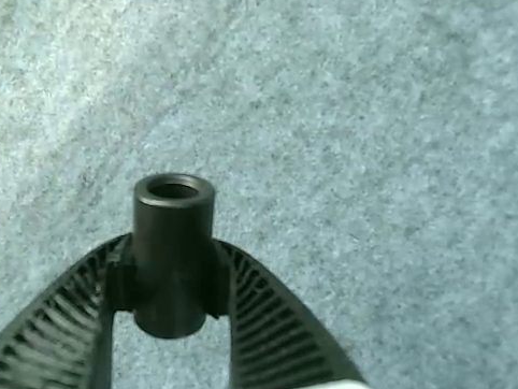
the black sleeve located at x=174, y=212 est. width = 0.020m
the black sleeve located at x=174, y=212 z-depth = 0.105m
the black sleeve located at x=174, y=212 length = 0.039m
